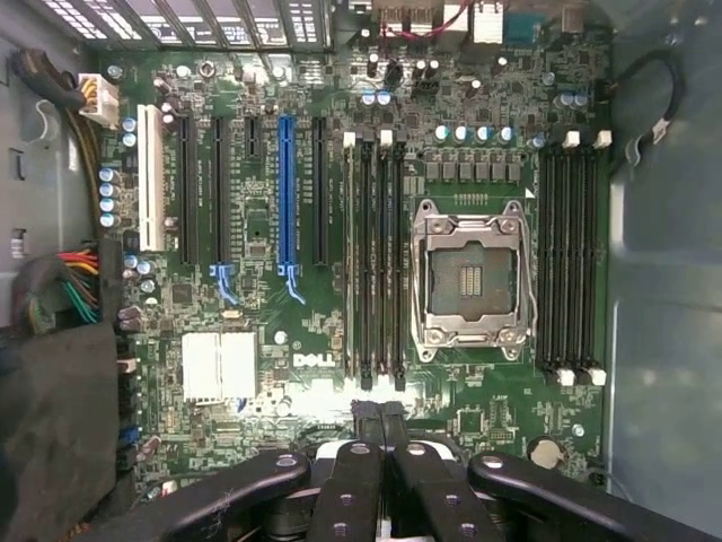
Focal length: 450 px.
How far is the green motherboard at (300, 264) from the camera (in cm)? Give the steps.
True size ~ 30.8 cm
Opposite edges: (125, 271), (606, 253)
Apparent size = sqrt((606 - 125)**2 + (271 - 253)**2) = 481 px
Distance = focal length * true size / apparent size = 450 * 30.8 / 481 = 28.8 cm
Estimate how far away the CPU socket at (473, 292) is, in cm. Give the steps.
True size ~ 8.5 cm
Opposite edges: (473, 215), (473, 347)
Apparent size = 347 - 215 = 132 px
Distance = focal length * true size / apparent size = 450 * 8.5 / 132 = 29.0 cm
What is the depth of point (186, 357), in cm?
27.4
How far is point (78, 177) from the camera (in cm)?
26.6
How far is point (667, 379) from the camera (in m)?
0.243
